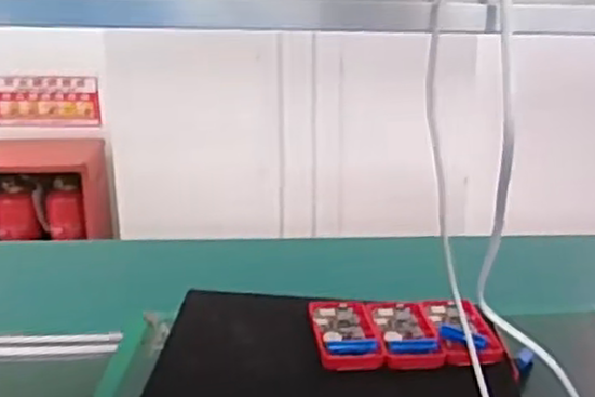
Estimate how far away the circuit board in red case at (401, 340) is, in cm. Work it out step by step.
Endpoints: (366, 305), (444, 364)
True size ≈ 10.4 cm
Apparent size = √((444 - 366)² + (364 - 305)²) = 98 px
Focal length ≈ 780 px
Depth = focal length × true size / apparent size = 780 × 10.4 / 98 = 82.8 cm
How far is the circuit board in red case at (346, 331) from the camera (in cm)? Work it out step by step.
Endpoints: (308, 304), (384, 365)
True size ≈ 10.3 cm
Apparent size = √((384 - 308)² + (365 - 304)²) = 97 px
Depth = focal length × true size / apparent size = 780 × 10.3 / 97 = 82.8 cm
